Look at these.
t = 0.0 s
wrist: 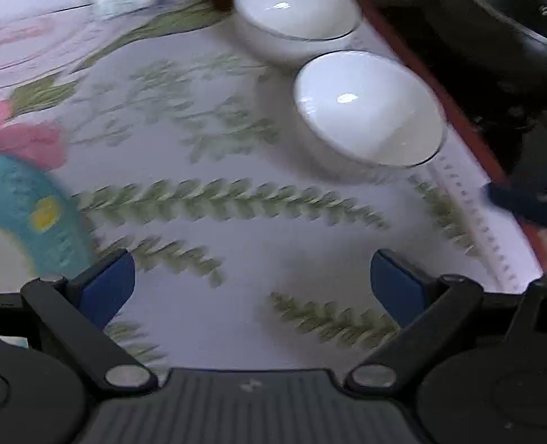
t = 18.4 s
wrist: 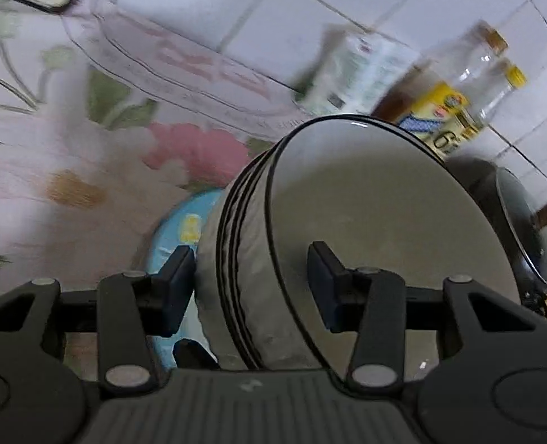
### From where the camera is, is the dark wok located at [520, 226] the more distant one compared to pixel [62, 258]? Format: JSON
{"result": true}

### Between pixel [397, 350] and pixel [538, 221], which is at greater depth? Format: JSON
{"result": "pixel [538, 221]"}

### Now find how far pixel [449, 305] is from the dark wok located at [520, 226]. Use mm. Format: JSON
{"result_mm": 663}

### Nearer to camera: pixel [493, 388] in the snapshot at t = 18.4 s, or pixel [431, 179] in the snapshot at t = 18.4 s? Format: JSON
{"result": "pixel [493, 388] in the snapshot at t = 18.4 s"}

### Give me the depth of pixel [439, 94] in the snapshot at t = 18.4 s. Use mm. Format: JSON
{"result_mm": 527}

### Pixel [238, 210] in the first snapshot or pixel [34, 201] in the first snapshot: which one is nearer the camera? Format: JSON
{"result": "pixel [34, 201] in the first snapshot"}

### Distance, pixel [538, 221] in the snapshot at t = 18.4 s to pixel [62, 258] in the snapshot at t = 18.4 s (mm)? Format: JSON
{"result_mm": 747}

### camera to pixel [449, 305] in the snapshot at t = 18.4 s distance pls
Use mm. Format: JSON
{"result_mm": 90}

